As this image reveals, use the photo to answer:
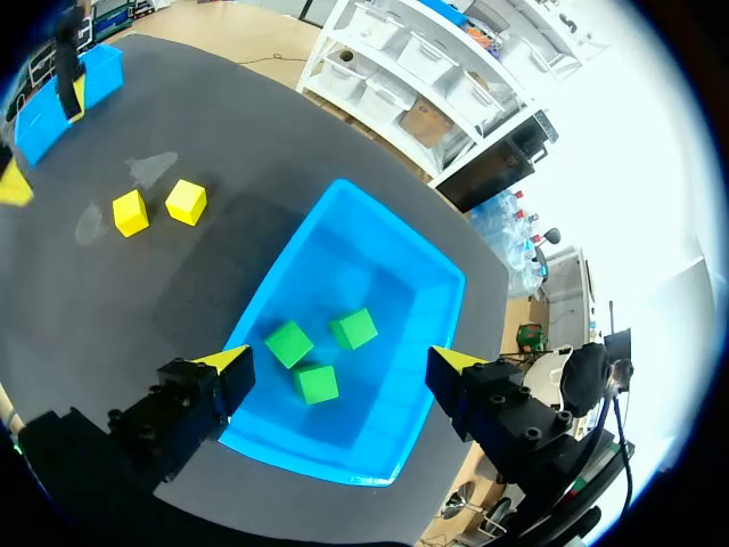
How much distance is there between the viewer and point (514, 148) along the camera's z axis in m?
1.010

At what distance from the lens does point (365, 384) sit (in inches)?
8.91

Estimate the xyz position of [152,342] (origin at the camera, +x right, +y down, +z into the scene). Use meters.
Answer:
(-0.179, 0.069, 0.155)

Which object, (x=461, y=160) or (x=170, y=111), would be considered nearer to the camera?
(x=170, y=111)

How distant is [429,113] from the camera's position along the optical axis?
1166 mm

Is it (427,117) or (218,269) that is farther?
(427,117)

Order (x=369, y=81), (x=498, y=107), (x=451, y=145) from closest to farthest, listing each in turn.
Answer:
(x=498, y=107), (x=369, y=81), (x=451, y=145)

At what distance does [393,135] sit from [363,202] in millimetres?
1336

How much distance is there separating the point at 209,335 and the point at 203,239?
0.092 m

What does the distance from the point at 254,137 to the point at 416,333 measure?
0.306m

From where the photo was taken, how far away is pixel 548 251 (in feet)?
5.366

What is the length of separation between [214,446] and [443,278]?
292 millimetres

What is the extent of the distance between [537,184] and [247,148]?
1945mm

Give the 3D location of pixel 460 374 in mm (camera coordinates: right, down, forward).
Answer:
(40, 39, 74)

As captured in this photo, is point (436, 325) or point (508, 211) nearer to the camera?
point (436, 325)

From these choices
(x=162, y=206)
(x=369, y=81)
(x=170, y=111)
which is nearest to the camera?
(x=162, y=206)

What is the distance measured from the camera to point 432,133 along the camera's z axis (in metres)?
1.285

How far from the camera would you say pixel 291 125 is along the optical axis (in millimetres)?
288

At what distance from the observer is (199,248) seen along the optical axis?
20.0 centimetres

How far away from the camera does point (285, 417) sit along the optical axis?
0.185 meters

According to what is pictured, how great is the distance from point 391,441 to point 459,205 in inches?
65.85

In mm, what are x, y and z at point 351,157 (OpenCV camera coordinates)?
(2, -153, 317)

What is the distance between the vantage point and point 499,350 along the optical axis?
350 millimetres
